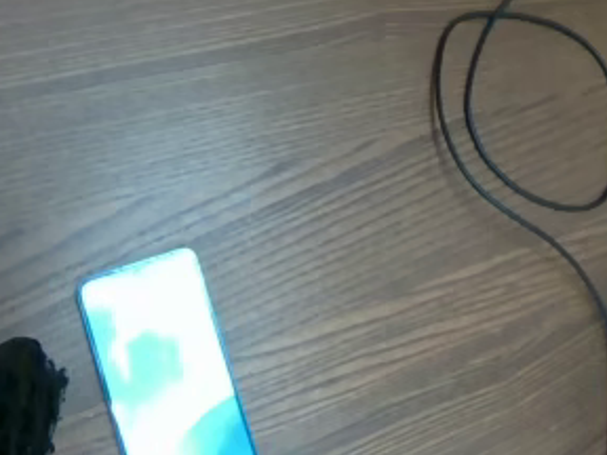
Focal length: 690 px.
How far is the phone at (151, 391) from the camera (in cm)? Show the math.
True size ≈ 7.4 cm
Opposite edges: (108, 405), (227, 368)
Size in pixels = sqrt((227 - 108)^2 + (405 - 368)^2) = 125 px
Distance = focal length * true size / size in pixels = 690 * 7.4 / 125 = 40.8 cm
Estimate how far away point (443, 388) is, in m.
0.522
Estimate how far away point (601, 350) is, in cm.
59.1
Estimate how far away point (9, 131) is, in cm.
44.2
